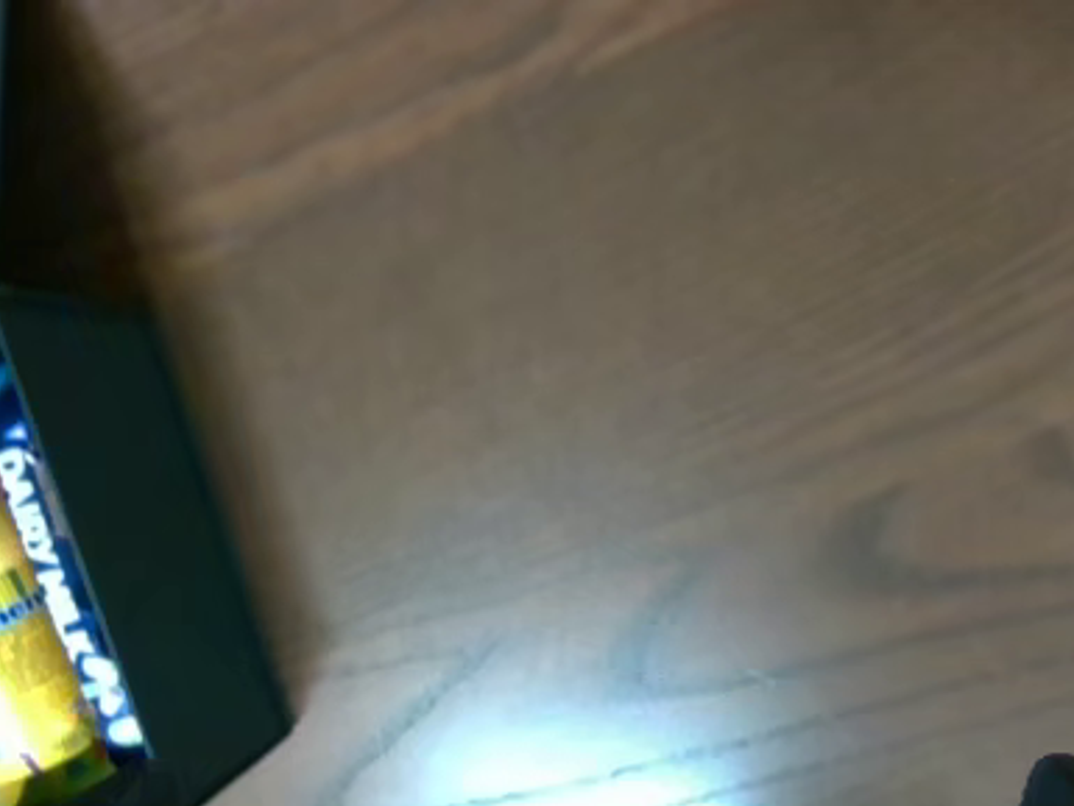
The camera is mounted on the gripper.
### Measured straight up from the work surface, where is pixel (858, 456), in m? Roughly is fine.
0.00

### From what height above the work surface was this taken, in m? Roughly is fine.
0.33

